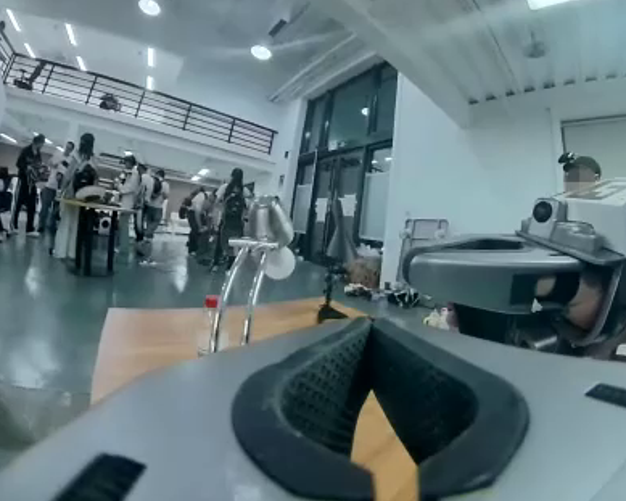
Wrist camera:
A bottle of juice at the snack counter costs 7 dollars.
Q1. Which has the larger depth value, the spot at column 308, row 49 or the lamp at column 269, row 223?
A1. spot at column 308, row 49

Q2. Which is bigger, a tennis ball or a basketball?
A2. A basketball is bigger than a tennis ball.

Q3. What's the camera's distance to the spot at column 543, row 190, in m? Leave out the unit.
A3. 1.76

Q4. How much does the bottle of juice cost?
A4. The bottle of juice costs 7 dollars.

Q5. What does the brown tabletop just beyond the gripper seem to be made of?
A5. It seems to be made of wood or a wood-look board.

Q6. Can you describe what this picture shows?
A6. A wide-angle view over a grey and black gripper shows a wooden table in a large, bright hall, with groups of people standing in the background on the left and another grey device on the right.

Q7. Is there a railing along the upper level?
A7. Yes, a dark one.

